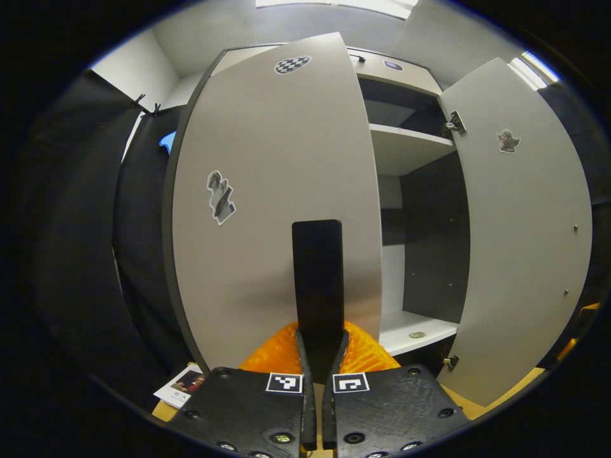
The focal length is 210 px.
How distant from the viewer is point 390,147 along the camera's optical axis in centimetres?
32.8

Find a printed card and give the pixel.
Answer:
(188, 384)

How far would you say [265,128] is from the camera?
0.694ft

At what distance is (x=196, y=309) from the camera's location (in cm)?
19.2

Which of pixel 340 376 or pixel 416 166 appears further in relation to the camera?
pixel 416 166

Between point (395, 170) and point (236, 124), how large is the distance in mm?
396

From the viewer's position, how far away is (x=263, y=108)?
214 millimetres

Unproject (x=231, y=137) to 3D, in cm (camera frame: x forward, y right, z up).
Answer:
(20.7, -9.0, 12.3)

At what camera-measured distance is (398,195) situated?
19.64 inches

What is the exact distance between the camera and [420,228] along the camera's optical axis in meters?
0.434

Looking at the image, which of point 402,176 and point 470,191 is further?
point 402,176

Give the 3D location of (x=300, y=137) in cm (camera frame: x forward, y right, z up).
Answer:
(21.4, -0.8, 12.0)

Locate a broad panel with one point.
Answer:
(522, 242)

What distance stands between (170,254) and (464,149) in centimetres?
47.1

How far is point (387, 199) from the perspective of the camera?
0.497 m

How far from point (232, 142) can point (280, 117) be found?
68 mm

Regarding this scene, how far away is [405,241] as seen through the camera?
1.634 feet

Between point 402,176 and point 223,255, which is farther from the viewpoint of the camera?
point 402,176

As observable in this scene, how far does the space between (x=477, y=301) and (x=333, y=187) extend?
12.82 inches
